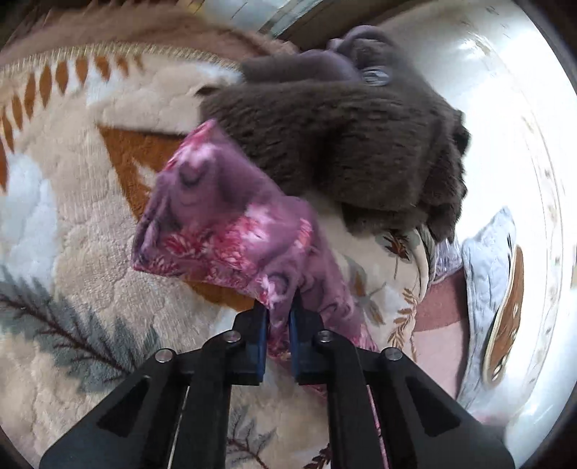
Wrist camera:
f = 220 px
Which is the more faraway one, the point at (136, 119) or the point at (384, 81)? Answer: The point at (384, 81).
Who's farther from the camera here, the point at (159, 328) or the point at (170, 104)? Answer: The point at (170, 104).
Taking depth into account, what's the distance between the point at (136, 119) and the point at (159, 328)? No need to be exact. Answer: Approximately 13 cm.
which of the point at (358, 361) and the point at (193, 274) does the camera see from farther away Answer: The point at (193, 274).
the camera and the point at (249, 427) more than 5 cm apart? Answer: Yes.
